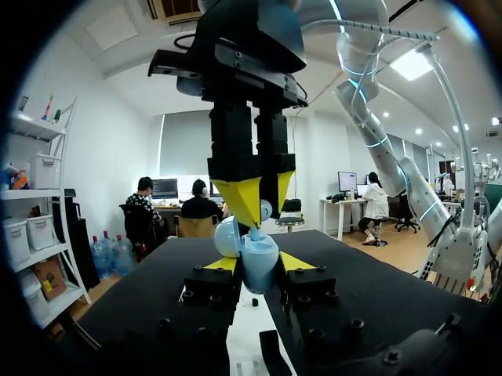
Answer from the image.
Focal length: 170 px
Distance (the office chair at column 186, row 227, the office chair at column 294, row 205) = 132 centimetres
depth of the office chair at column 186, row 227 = 151 centimetres
